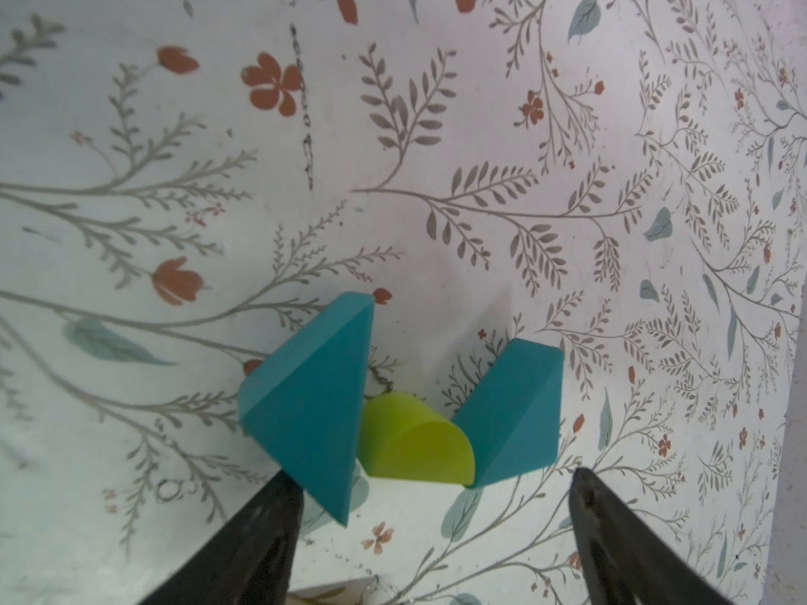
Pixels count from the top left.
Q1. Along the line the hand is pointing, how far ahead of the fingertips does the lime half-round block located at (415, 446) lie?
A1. 0.006 metres

